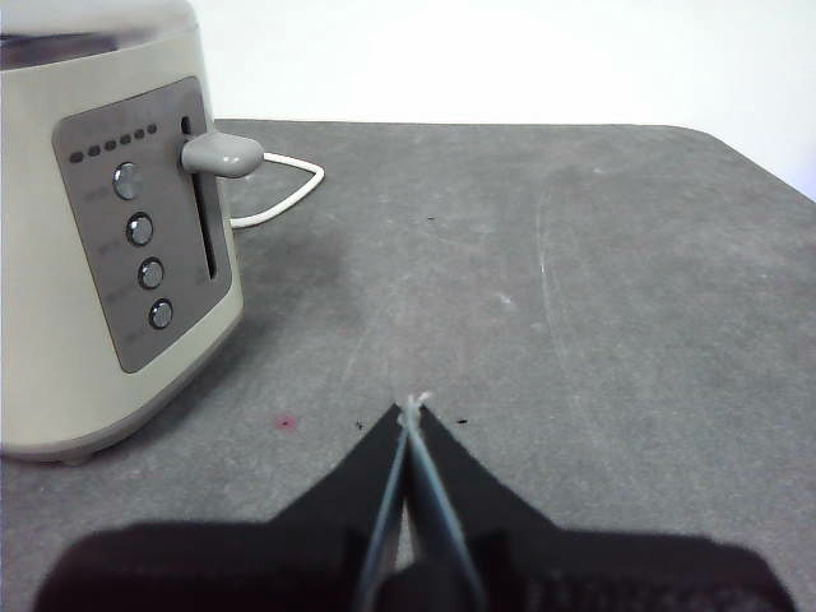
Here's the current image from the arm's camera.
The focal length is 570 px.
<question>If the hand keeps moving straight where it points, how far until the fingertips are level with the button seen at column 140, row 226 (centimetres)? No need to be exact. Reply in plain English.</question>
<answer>Ignoring sideways offset, the button seen at column 140, row 226 is ahead of the fingertips along the gripper's axis by 12cm.</answer>
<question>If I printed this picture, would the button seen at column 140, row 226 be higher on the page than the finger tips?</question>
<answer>Yes.</answer>
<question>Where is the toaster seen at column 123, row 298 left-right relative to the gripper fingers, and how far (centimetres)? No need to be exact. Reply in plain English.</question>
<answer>The lateral shift required before the jaws line up with the toaster seen at column 123, row 298 is 12cm to the left.</answer>
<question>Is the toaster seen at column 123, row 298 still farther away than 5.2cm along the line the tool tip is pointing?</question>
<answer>yes</answer>
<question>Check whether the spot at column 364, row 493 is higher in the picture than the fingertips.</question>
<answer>No.</answer>
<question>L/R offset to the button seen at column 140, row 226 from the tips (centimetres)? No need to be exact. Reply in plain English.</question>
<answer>The lateral shift required before the jaws line up with the button seen at column 140, row 226 is 11cm to the left.</answer>
